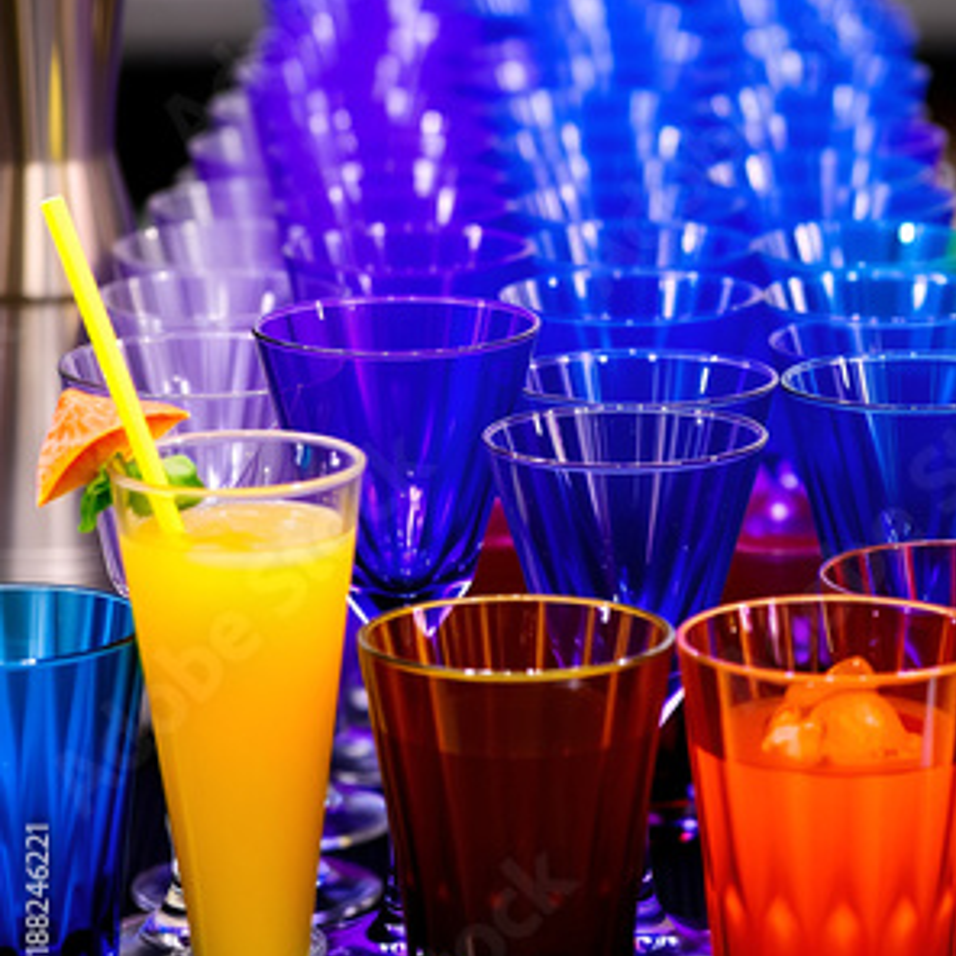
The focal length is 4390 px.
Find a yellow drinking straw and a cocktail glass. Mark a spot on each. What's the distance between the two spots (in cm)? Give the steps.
Yellow drinking straw: at (111, 356), depth: about 103.8 cm
Cocktail glass: at (405, 492), depth: about 111.0 cm
Offset in the image plane: about 7.4 cm
Depth offset = 111.0 - 103.8 = 7.2 cm
Total distance = sqrt(offset in the image plane^2 + depth offset^2) = sqrt(7.4^2 + 7.2^2) = 10.3 cm
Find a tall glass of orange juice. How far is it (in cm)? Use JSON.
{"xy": [247, 728], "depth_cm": 101.7}
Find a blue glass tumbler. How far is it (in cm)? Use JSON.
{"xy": [915, 444], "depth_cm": 108.5}
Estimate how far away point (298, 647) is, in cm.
102.1
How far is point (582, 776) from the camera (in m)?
0.987
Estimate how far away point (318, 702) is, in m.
1.030
